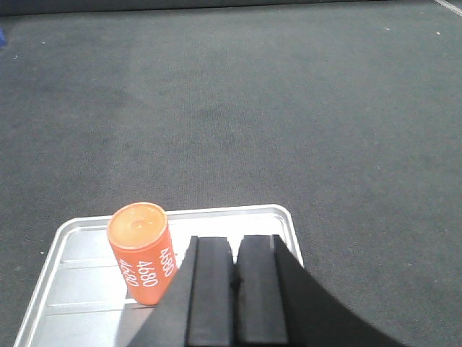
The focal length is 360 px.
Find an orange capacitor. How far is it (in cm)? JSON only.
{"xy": [142, 253], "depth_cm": 25.6}
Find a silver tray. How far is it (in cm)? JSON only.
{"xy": [79, 245], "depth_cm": 34.3}
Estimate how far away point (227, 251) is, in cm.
10.2
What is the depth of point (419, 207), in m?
0.385
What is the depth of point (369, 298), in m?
0.305
